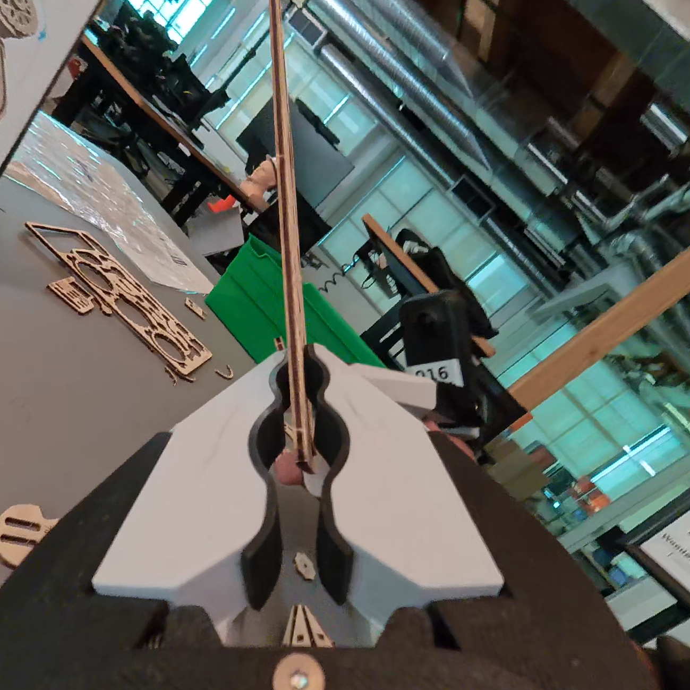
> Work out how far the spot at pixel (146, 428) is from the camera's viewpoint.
25.8 centimetres.
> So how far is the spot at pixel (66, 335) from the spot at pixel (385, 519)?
27.0 centimetres.
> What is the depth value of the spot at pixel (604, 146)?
416.5 centimetres.
